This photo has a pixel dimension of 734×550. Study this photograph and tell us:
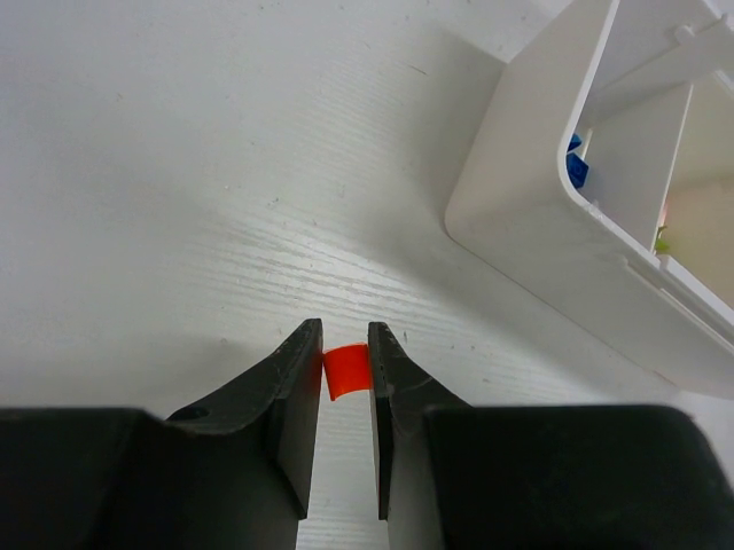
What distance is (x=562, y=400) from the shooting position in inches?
10.73

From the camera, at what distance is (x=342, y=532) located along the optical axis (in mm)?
206

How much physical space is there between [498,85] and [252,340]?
20.5cm

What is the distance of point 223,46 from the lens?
0.667 ft

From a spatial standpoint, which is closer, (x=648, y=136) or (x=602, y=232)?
(x=602, y=232)

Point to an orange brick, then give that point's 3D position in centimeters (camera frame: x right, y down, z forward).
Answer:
(346, 374), at (-0.8, 3.1, 15.0)

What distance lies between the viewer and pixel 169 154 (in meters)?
0.189

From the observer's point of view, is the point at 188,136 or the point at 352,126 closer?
the point at 188,136

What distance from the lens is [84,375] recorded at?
0.554ft

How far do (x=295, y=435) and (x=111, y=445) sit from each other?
5.4 cm

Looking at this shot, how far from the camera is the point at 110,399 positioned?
0.172m

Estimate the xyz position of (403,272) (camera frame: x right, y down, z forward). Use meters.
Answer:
(0.017, -0.005, 0.232)

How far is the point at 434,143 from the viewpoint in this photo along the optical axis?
9.79 inches

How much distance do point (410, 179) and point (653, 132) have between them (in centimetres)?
14.0

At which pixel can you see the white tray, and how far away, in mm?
(522,224), 194 mm

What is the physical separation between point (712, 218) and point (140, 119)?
33.5cm

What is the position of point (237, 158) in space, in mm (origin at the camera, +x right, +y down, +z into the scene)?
(-59, -55, 201)

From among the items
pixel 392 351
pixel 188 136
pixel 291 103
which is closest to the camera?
pixel 392 351

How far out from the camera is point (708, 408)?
1.100ft
